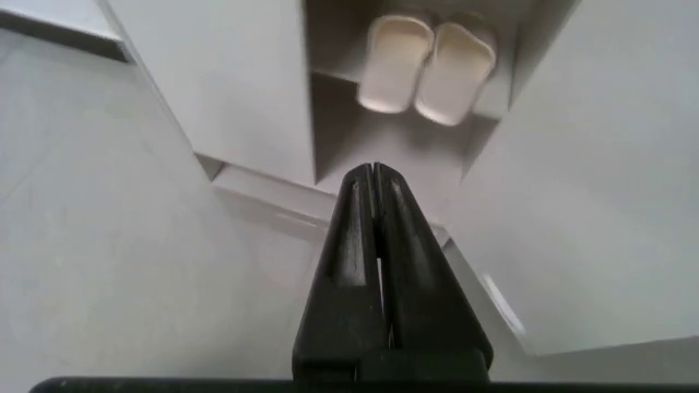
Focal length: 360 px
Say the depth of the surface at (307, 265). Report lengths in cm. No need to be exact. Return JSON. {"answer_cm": 72}
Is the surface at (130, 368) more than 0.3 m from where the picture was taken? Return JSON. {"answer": true}
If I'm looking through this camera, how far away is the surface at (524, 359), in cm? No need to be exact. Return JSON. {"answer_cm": 66}
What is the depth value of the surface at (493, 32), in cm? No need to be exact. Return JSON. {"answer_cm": 46}
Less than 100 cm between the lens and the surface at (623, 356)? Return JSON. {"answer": true}
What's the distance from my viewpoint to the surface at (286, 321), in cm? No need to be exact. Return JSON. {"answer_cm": 68}
